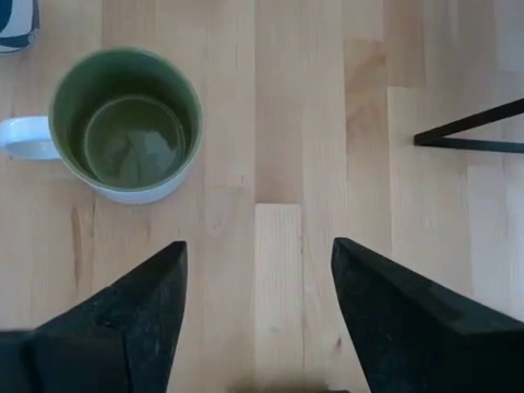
Q1. From the camera's view, is it untrue that the handle is not to the right of the mug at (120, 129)?
A1. no

Q2. Suppose the mug is dragged straight away from the handle. Which way does it move in the camera's view, right or left?
A2. right

